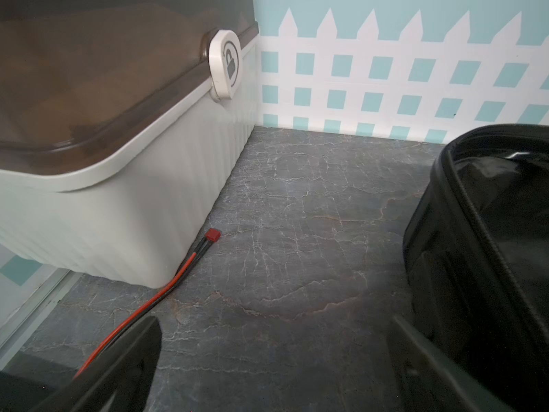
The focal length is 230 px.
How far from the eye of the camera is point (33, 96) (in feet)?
0.293

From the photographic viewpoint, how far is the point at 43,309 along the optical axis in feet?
0.638

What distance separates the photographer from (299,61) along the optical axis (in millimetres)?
375

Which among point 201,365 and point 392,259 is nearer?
point 201,365

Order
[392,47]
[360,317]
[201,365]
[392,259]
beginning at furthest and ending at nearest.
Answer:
[392,47]
[392,259]
[360,317]
[201,365]

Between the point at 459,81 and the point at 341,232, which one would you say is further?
the point at 459,81

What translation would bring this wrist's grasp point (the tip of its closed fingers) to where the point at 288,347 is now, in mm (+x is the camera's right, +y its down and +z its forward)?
(12, 52, 81)

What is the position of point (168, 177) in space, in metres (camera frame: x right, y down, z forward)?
(-0.078, -0.020, 0.167)

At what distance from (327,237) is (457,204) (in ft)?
0.418

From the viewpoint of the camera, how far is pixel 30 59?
0.085m

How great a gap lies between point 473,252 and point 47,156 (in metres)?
0.205

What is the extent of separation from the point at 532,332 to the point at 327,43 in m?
0.387

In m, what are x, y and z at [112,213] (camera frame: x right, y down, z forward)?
(-0.093, 0.004, 0.130)

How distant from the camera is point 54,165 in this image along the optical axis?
10.3 cm

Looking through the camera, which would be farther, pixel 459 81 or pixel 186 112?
pixel 459 81

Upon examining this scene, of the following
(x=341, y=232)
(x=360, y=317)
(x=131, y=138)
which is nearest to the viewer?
(x=131, y=138)

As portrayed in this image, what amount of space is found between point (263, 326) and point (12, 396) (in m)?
0.159

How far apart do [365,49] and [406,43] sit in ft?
0.185

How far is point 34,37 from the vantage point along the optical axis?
8.4 cm

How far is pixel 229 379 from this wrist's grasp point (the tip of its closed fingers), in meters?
0.098

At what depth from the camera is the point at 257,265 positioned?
0.732 ft

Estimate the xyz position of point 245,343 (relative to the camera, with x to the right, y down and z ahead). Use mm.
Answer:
(-22, 99, 178)

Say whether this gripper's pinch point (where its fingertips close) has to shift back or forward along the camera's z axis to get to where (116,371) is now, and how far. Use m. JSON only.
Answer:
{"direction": "back", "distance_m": 0.026}

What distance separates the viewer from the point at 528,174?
7.83 inches

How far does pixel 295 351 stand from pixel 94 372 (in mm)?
142

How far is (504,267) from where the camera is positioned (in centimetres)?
10.0

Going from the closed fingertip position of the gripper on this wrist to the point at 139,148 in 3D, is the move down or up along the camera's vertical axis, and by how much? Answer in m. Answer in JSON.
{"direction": "up", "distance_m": 0.079}
